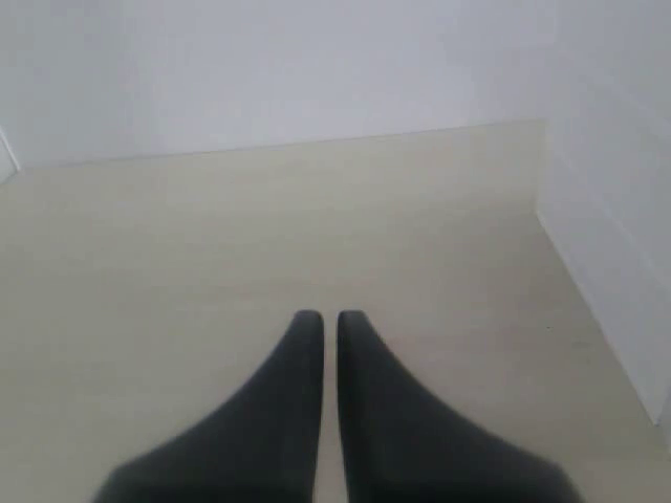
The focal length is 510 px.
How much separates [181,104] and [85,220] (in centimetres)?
17.5

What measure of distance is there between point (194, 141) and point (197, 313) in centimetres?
30.7

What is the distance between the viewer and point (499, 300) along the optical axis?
385 millimetres

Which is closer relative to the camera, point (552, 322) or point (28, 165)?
point (552, 322)

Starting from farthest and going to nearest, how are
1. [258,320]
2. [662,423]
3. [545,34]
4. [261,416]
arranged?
[545,34] → [258,320] → [662,423] → [261,416]

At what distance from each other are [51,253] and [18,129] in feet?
0.752

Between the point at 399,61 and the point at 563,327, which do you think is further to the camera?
the point at 399,61

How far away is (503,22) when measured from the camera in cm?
57.1

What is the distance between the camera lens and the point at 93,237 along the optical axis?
1.723ft

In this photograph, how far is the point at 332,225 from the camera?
0.497 metres

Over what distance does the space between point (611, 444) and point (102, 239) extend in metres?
0.462

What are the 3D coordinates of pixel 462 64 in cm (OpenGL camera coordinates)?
(14.9, 18.9, -60.0)

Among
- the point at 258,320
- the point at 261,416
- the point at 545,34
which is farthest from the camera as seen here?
the point at 545,34

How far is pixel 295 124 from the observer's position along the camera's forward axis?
0.637 m

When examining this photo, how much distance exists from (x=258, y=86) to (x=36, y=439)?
0.422m

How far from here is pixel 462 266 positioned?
0.423m

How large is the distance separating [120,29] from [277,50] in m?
0.172

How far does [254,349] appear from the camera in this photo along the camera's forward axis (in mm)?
370

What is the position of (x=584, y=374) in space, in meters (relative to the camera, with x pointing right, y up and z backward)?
(0.155, -0.091, -0.323)

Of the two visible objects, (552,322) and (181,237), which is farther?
(181,237)

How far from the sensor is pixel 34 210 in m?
0.590

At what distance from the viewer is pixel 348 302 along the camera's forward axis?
401mm

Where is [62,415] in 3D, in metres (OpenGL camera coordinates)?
(-0.176, -0.122, -0.339)
